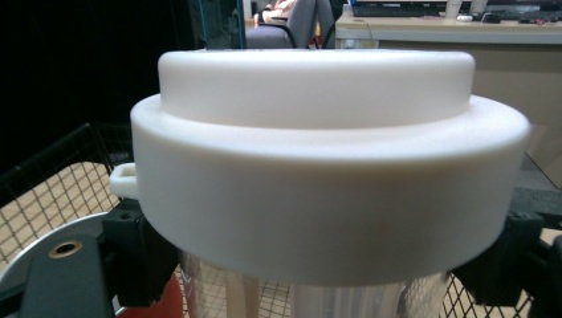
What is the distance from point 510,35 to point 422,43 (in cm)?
31.3

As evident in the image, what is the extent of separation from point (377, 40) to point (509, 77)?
58.4 cm

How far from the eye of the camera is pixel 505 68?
3.971 ft

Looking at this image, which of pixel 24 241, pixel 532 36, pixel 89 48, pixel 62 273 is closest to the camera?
pixel 62 273

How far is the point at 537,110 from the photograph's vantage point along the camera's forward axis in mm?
1268

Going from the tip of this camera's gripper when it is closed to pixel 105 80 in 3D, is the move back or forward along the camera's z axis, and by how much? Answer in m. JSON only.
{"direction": "forward", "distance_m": 0.837}

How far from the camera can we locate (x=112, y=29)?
3.081 ft

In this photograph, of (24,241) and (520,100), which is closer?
(24,241)

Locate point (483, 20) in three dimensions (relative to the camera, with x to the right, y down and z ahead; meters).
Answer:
(0.860, -0.590, 1.206)

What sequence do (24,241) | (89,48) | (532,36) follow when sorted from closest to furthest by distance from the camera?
(24,241)
(89,48)
(532,36)

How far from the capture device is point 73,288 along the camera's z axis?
53 millimetres

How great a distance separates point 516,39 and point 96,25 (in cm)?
151.5

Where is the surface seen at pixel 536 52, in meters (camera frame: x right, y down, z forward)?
(1.033, -0.434, 1.152)

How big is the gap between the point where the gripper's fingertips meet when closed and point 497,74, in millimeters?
1506

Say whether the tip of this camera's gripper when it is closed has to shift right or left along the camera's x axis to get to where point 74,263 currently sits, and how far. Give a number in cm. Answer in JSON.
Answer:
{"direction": "left", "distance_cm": 5.1}

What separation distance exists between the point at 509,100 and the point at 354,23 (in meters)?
0.774

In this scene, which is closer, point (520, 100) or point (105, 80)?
point (105, 80)

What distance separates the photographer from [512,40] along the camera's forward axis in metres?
1.124

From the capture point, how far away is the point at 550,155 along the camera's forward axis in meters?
1.355

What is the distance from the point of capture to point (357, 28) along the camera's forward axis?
4.211ft

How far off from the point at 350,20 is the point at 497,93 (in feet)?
2.427

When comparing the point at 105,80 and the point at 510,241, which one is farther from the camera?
the point at 105,80

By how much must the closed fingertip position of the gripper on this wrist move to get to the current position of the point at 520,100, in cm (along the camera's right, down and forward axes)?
(105.7, -27.4, 115.2)

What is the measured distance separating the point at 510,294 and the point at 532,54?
1.525 meters

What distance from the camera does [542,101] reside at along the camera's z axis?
1.244 m

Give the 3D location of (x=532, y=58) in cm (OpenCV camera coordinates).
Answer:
(103.2, -41.3, 116.8)

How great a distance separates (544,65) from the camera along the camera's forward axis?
3.844 feet
